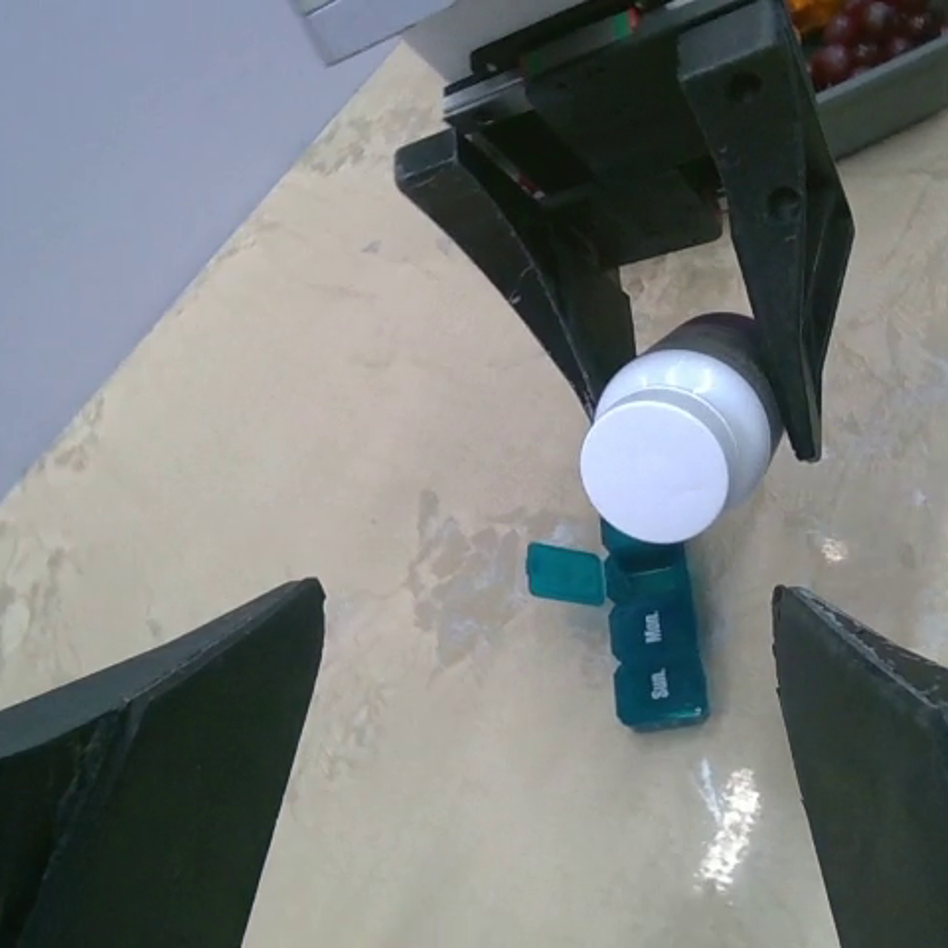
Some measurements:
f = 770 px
hand lateral shift for the white vitamin bottle (cm; use signs: + is right)	3.1
axial distance tip to the white vitamin bottle (cm)	5.1
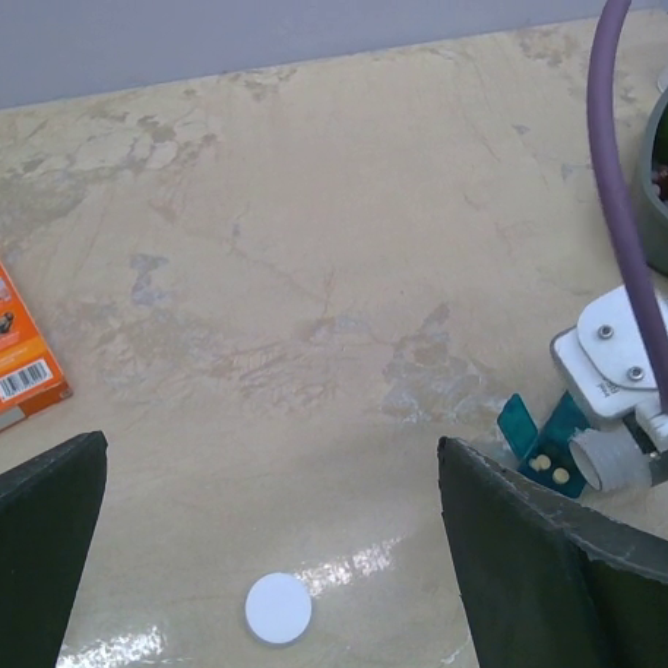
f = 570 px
axial distance tip to the white round cap at (278, 607) (cm)	3.0
